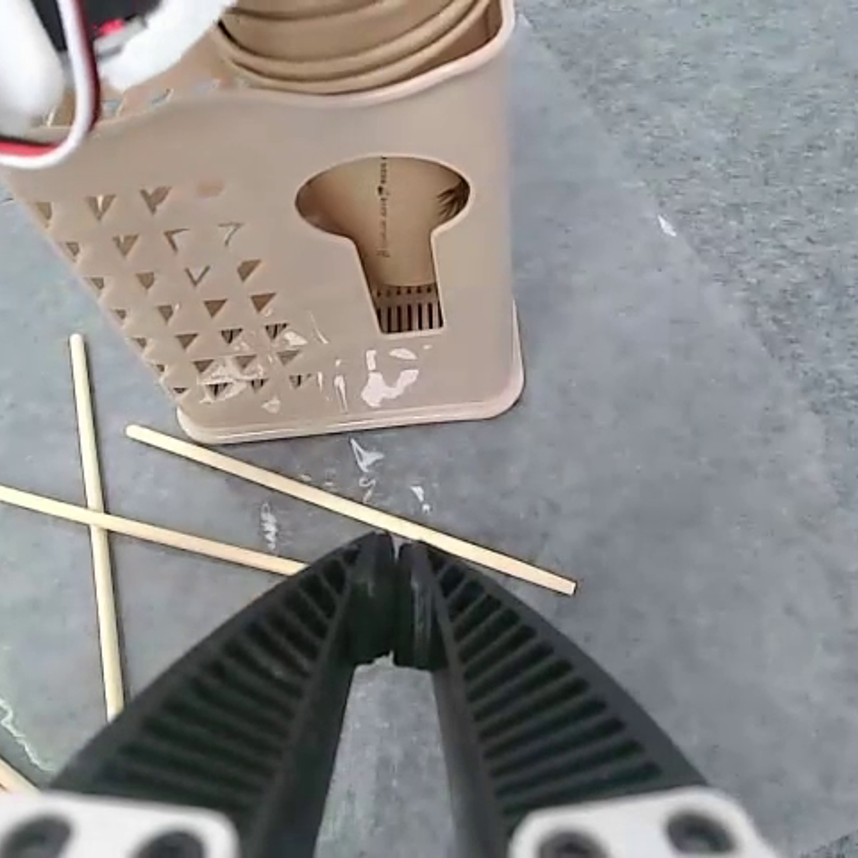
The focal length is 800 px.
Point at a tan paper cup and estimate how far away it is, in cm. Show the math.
Pixel: (358, 31)
Edges: (234, 39), (419, 25)
Size in the image = √((419 − 234)² + (39 − 25)²) = 186 px
Physical size ≈ 4.5 cm
Depth = focal length × physical size / size in the image = 800 × 4.5 / 186 = 19.4 cm
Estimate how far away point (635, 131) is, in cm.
41.4
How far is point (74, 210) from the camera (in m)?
0.226
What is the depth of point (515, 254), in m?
0.378
